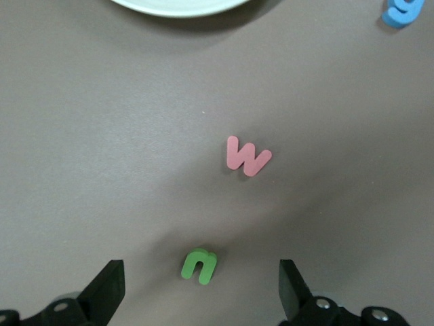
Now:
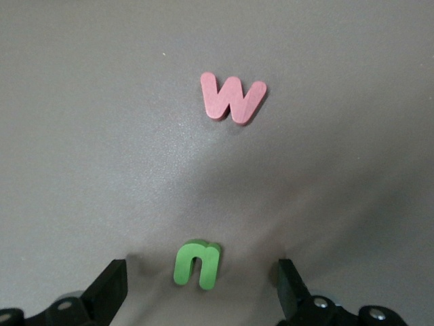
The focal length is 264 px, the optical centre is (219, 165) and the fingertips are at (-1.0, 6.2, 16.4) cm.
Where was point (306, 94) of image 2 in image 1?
[297, 164]
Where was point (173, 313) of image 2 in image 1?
[175, 297]
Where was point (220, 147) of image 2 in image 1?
[230, 187]
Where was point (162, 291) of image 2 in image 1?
[169, 280]
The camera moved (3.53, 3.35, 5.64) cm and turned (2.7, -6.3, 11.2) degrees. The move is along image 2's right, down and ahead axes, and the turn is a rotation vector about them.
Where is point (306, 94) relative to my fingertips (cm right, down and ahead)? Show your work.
Same point in image 1: (297, 164)
Lens distortion: small
Without the rotation = (297, 164) rotated by (-2.7, 6.3, -11.2) degrees = (329, 158)
Shift in y = 158 − 94 = 64 px
Pixels from centre = 158 − 165 = -7 px
Depth = (focal length × move down − pixels from centre × move ahead) ÷ shift = (264 × 3.35 − (-7) × 5.64) ÷ 64 = (884.4 − (-39.48)) ÷ 64 = 923.88 ÷ 64 = 14.4 cm
Right of the camera = (x − centre x) × depth ÷ focal length = (306 − 219) × 14.4 ÷ 264 = 4.7 cm
Down from the camera = (y − centre y) × depth ÷ focal length = (94 − 165) × 14.4 ÷ 264 = -3.9 cm
Offset = (right, down, depth) − fingertips = (4.7, -3.9, 14.4) − (-1.0, 6.2, 16.4) = (5.7, -10.1, -2.0) cm
If I closed now, would that point be between the fingertips? no
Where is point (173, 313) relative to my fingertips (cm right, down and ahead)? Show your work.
Same point in image 1: (175, 297)
Lens distortion: small
Without the rotation = (175, 297) rotated by (-2.7, 6.3, -11.2) degrees = (232, 315)
Shift in x = 232 − 173 = 59 px
Pixels from centre = 232 − 219 = 13 px
Depth = (focal length × move right − pixels from centre × move ahead) ÷ shift = (264 × 3.53 − 13 × 5.64) ÷ 59 = (931.92 − 73.32) ÷ 59 = 858.6 ÷ 59 = 14.6 cm
Right of the camera = (x − centre x) × depth ÷ focal length = (173 − 219) × 14.6 ÷ 264 = -2.5 cm
Down from the camera = (y − centre y) × depth ÷ focal length = (313 − 165) × 14.6 ÷ 264 = 8.2 cm
Offset = (right, down, depth) − fingertips = (-2.5, 8.2, 14.6) − (-1.0, 6.2, 16.4) = (-1.5, 2.0, -1.8) cm
If I closed now, would that point be between the fingertips? no
